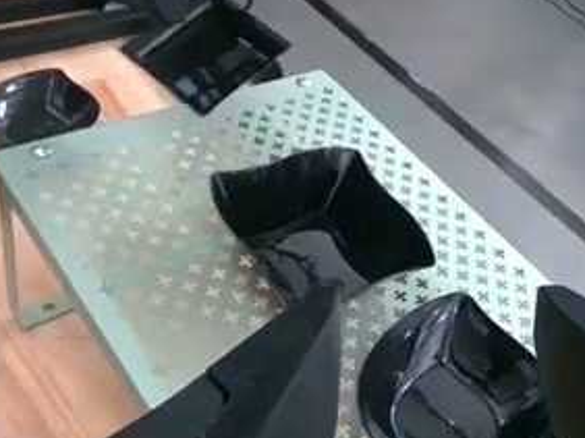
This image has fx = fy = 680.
Question: Which half of a mirrored copy of this photo contains the part of the rounded plate seen at (449, 399), left or right?
Answer: left

Question: Which side edge of the frame is the rounded plate seen at (449, 399) farthest from: right or left?
Answer: left

